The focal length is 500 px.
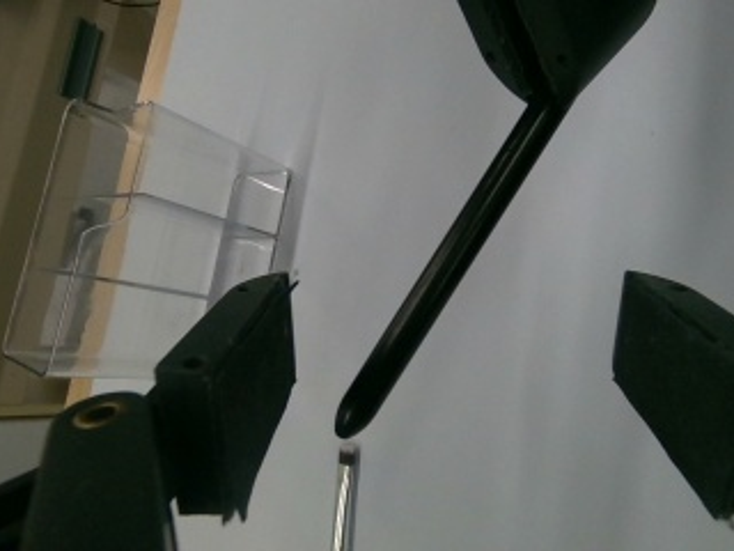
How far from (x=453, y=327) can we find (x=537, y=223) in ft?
0.181

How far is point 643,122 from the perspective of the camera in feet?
0.569

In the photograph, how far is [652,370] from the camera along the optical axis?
0.279ft

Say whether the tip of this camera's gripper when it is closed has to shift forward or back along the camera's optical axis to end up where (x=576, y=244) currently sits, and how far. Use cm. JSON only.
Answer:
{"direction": "forward", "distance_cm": 6.9}

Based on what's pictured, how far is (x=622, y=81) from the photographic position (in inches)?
7.14

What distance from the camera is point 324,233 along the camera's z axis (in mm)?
272

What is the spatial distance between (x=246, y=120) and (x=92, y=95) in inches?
51.75

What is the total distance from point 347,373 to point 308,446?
43mm

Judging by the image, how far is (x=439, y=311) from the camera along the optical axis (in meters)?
0.100

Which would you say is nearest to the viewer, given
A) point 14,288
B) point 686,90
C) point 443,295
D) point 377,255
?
point 443,295

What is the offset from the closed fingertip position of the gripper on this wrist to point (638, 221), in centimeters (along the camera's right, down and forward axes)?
(7.8, -2.6, 5.6)

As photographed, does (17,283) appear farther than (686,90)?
Yes

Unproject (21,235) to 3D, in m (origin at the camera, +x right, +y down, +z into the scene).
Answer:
(-0.854, -0.100, 1.299)

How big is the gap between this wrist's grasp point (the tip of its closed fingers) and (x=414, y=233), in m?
0.123

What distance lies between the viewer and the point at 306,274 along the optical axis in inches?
10.85

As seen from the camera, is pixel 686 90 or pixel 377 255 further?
pixel 377 255

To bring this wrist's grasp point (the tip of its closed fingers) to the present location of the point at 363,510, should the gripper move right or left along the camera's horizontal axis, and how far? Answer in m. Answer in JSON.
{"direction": "left", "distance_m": 0.020}

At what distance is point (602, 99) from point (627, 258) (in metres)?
0.064

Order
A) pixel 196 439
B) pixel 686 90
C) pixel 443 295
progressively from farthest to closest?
pixel 686 90 → pixel 443 295 → pixel 196 439

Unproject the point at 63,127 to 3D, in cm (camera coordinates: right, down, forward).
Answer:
(-15.2, -7.4, 26.1)

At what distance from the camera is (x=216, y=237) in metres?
0.264

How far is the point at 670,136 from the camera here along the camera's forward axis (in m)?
0.166

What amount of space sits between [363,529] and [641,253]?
16.2 cm

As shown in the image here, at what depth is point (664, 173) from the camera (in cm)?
16.6

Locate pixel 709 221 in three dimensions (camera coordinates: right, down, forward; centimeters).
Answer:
(11.2, -1.8, 15.4)

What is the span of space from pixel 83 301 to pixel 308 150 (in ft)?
0.467
